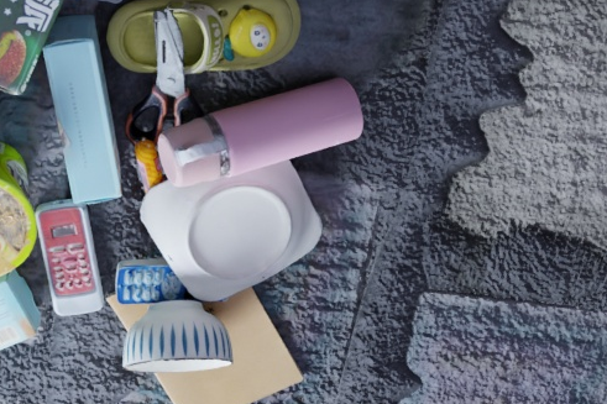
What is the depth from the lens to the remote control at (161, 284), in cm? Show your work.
Edges: (117, 301), (195, 294)
True size across the view ≈ 8.4 cm
Size in the image = √((195 - 117)² + (301 - 294)²) = 78 px
Focal length ≈ 1130 px
Distance = focal length · true size / size in the image = 1130 · 8.4 / 78 = 121.7 cm
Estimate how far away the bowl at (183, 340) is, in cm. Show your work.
Edges: (122, 349), (230, 342)
True size across the view ≈ 11.6 cm
Size in the image = √((230 - 122)² + (349 - 342)²) = 108 px
Distance = focal length · true size / size in the image = 1130 · 11.6 / 108 = 121.4 cm
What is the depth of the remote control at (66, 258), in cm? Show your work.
Edges: (58, 201), (81, 314)
True size across the view ≈ 12.4 cm
Size in the image = √((81 - 58)² + (314 - 201)²) = 115 px
Distance = focal length · true size / size in the image = 1130 · 12.4 / 115 = 121.8 cm
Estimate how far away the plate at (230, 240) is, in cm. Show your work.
Edges: (162, 257), (304, 185)
True size across the view ≈ 16.4 cm
Size in the image = √((304 - 162)² + (257 - 185)²) = 159 px
Distance = focal length · true size / size in the image = 1130 · 16.4 / 159 = 116.6 cm
